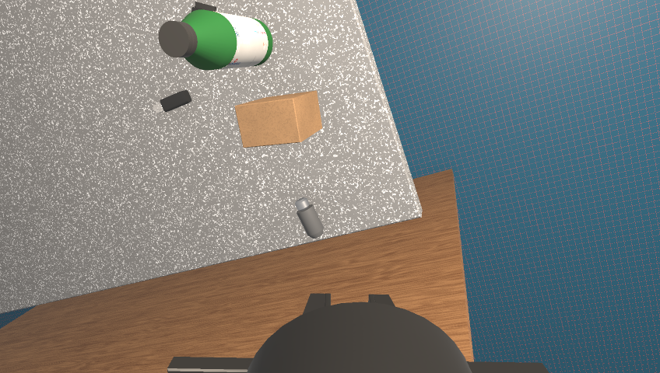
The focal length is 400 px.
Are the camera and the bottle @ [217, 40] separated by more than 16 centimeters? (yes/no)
Yes.
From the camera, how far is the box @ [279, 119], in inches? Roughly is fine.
Close to 16 inches.
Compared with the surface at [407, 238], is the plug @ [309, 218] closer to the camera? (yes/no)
Yes.
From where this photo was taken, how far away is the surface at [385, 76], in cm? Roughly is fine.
I'd say 130 centimeters.
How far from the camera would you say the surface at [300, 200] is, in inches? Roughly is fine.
20 inches.
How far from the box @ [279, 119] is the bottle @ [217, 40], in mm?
Straight line: 95 millimeters.
